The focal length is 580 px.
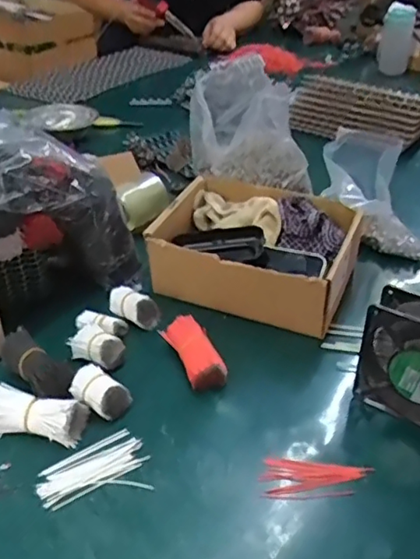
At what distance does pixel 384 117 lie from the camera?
1120 millimetres

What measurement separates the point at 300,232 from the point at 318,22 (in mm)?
1480

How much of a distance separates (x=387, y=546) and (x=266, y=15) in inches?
71.18

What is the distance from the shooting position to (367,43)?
1862 mm

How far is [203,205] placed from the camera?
0.750 m

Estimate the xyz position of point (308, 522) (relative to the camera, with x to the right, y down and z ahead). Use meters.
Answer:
(0.080, 0.197, 0.453)

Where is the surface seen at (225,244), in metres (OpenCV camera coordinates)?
(0.019, -0.042, 0.700)

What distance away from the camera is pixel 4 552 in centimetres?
44.0

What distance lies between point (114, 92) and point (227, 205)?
2.557ft

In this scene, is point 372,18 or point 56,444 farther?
point 372,18

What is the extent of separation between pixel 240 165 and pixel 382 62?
108.8cm

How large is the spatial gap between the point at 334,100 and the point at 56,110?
546 mm

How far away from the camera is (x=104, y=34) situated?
1843 mm

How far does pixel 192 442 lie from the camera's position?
523 mm

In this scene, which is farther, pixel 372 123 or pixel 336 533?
pixel 372 123

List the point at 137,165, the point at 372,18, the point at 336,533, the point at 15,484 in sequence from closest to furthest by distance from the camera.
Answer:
the point at 336,533 → the point at 15,484 → the point at 137,165 → the point at 372,18

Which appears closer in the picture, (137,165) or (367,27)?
(137,165)

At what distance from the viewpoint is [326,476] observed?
48.4cm

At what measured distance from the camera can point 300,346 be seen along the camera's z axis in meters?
0.640

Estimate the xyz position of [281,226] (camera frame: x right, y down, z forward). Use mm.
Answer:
(88, -65, 709)

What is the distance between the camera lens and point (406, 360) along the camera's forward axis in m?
0.506

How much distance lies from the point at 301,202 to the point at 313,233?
1.78 inches

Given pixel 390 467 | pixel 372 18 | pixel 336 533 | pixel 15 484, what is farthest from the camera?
pixel 372 18
